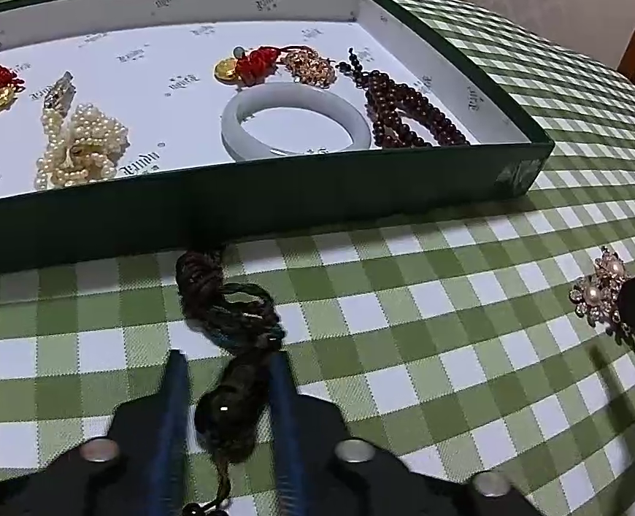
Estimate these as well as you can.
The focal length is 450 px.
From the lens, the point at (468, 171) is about 181 mm away.
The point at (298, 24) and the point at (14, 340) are 282 mm apart.
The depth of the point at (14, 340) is 115 mm.
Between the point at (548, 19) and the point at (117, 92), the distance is 1704 mm.
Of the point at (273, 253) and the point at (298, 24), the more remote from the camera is the point at (298, 24).
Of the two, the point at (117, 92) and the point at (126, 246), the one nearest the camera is the point at (126, 246).
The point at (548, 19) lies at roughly 1345 mm from the camera.
